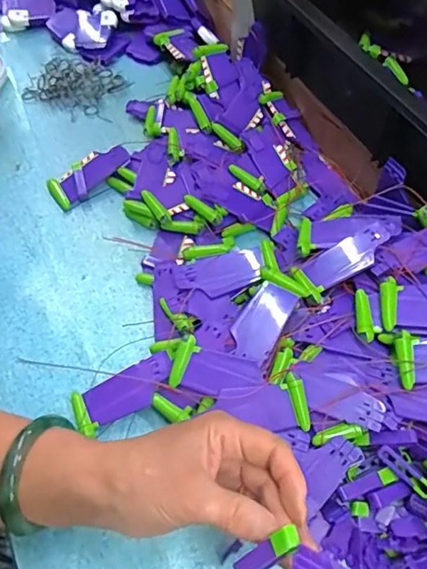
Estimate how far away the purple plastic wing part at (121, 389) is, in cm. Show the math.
Opposite edges: (86, 411), (171, 364)
True size ≈ 7.9 cm
Apparent size = sqrt((171 - 86)^2 + (411 - 364)^2) = 97 px
Focal length ≈ 490 px
Depth = focal length * true size / apparent size = 490 * 7.9 / 97 = 39.9 cm
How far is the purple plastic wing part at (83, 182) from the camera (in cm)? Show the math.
Opposite edges: (54, 200), (129, 152)
True size ≈ 9.7 cm
Apparent size = sqrt((129 - 54)^2 + (200 - 152)^2) = 89 px
Depth = focal length * true size / apparent size = 490 * 9.7 / 89 = 53.4 cm
